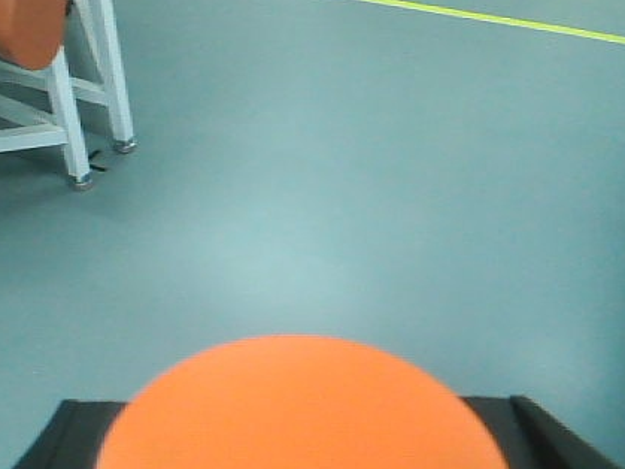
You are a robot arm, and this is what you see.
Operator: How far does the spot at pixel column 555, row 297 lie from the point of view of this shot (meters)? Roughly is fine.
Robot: 1.6
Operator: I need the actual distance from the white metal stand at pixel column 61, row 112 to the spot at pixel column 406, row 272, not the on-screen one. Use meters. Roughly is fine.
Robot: 0.9
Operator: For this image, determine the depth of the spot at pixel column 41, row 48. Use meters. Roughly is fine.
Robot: 1.6
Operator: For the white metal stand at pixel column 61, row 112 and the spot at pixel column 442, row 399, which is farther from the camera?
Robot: white metal stand at pixel column 61, row 112
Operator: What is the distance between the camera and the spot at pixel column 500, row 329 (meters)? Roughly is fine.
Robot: 1.6
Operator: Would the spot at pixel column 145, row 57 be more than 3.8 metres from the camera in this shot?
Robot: no
